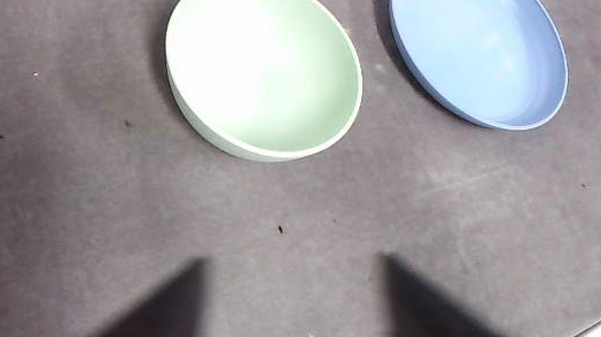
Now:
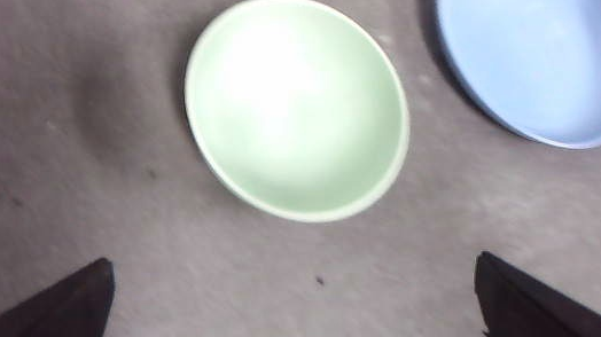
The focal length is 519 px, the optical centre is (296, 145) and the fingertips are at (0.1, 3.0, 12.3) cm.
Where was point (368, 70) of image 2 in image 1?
[330, 45]
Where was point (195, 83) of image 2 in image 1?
[173, 36]
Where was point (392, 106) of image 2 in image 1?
[349, 75]
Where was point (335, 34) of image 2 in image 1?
[301, 13]
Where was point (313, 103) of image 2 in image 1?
[279, 74]
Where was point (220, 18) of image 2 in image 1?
out of view
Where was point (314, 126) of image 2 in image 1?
[279, 93]
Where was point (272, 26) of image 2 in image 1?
[244, 0]
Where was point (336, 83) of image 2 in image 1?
[300, 57]
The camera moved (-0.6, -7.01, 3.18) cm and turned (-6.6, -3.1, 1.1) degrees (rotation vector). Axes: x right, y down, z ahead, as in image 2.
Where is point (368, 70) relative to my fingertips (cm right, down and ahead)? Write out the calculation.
In image 1: (330, 45)
Lens distortion: small
Corrected for the turn = (330, 45) rotated by (6.6, 3.1, -1.1) degrees = (357, -20)
Disparity in y = -20 - 70 = -90 px
Pixels from centre = -20 - 145 = -165 px
Depth = (focal length * move down - pixels from centre * move ahead) / disparity = (519 * (-7.01) - (-165) * 3.18) / (-90) = (-3638.19 - (-524.7)) / (-90) = -3113.49 / (-90) = 34.6 cm
Right of the camera = (x - centre x) * depth / focal length = (368 - 296) * 34.6 / 519 = 4.8 cm
Down from the camera = (y - centre y) * depth / focal length = (70 - 145) * 34.6 / 519 = -5.0 cm
Offset = (right, down, depth) - fingertips = (4.8, -5.0, 34.6) - (0.1, 3.0, 12.3) = (4.7, -8.0, 22.3) cm
Between the fingers? no
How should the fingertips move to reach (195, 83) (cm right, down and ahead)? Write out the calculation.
In image 1: (173, 36)
Lens distortion: small
Corrected for the turn = (173, 36) rotated by (6.6, 3.1, -1.1) degrees = (196, -24)
Disparity in y = -24 - 83 = -107 px
Pixels from centre = -24 - 145 = -169 px
Depth = (focal length * move down - pixels from centre * move ahead) / disparity = (519 * (-7.01) - (-169) * 3.18) / (-107) = (-3638.19 - (-537.42)) / (-107) = -3100.77 / (-107) = 29.0 cm
Right of the camera = (x - centre x) * depth / focal length = (195 - 296) * 29.0 / 519 = -5.6 cm
Down from the camera = (y - centre y) * depth / focal length = (83 - 145) * 29.0 / 519 = -3.5 cm
Offset = (right, down, depth) - fingertips = (-5.6, -3.5, 29.0) - (0.1, 3.0, 12.3) = (-5.7, -6.5, 16.7) cm
Between the fingers? no
